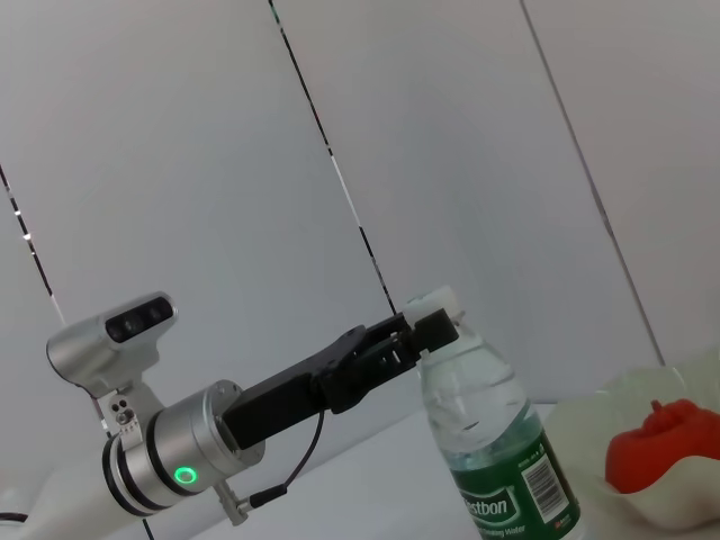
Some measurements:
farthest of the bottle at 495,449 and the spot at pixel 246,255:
The spot at pixel 246,255.
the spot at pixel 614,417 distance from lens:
545 mm.
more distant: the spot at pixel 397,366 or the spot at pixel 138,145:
The spot at pixel 138,145.
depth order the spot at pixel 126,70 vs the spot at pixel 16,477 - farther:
The spot at pixel 126,70.
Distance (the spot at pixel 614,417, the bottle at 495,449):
215 mm.
